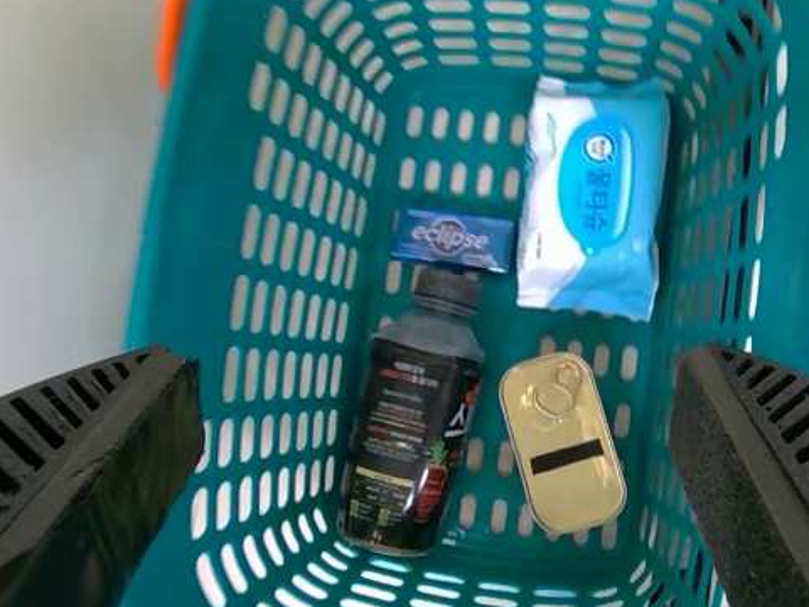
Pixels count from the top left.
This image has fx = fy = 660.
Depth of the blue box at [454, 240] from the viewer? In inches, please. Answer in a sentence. Seen from the camera, the blue box at [454, 240] lies at a depth of 16.6 in.
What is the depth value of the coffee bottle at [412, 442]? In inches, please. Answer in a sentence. From where the picture was taken, the coffee bottle at [412, 442] is about 14.5 in away.
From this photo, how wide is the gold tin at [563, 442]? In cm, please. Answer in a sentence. Edge to edge, the gold tin at [563, 442] spans 5.5 cm.
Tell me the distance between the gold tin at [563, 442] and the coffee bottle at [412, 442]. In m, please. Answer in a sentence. A string stretched from the gold tin at [563, 442] to the coffee bottle at [412, 442] would measure 0.087 m.
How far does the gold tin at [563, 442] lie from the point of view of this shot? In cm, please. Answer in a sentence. The gold tin at [563, 442] appears at a camera distance of 38.0 cm.
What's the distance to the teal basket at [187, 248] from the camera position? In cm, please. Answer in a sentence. Along the camera's viewing axis, the teal basket at [187, 248] is 26.2 cm out.
